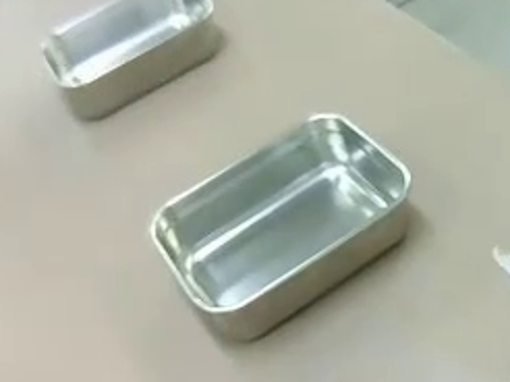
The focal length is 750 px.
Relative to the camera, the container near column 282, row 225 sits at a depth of 62 cm.
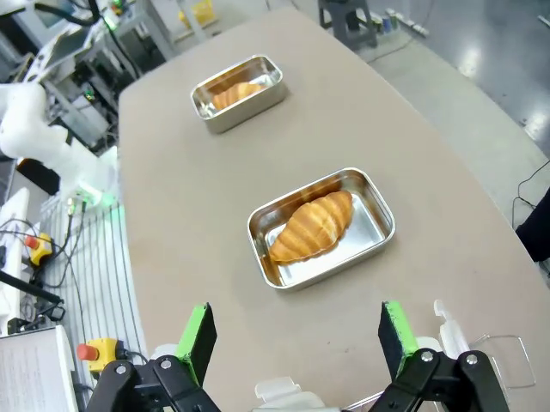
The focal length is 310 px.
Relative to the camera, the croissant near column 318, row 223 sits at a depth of 42 cm.
